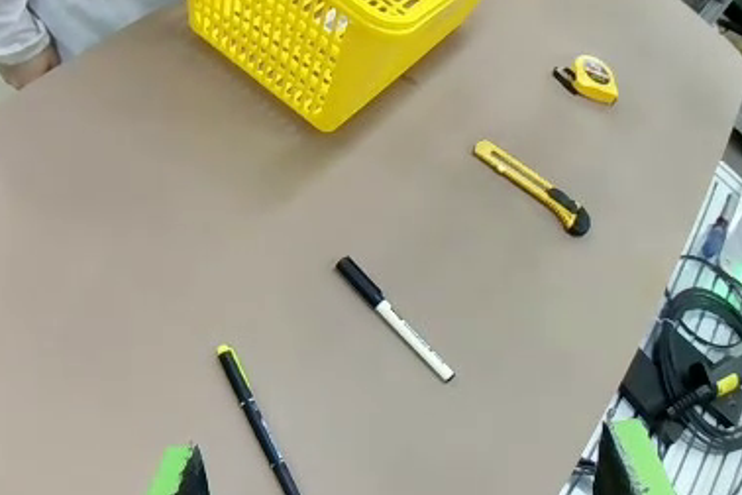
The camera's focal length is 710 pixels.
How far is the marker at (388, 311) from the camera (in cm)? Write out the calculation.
Physical span ≈ 13.7 cm
Opposite edges: (339, 260), (451, 376)
Span in the image = √((451 - 339)² + (376 - 260)²) = 161 px
Distance from the camera = focal length × physical span / span in the image = 710 × 13.7 / 161 = 60.4 cm
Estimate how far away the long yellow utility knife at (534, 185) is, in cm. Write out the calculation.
Physical span ≈ 14.4 cm
Opposite edges: (482, 141), (587, 230)
Span in the image = √((587 - 482)² + (230 - 141)²) = 138 px
Distance from the camera = focal length × physical span / span in the image = 710 × 14.4 / 138 = 74.1 cm
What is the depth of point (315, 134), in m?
0.68
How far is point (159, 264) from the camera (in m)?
0.56
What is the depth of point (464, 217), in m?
0.68
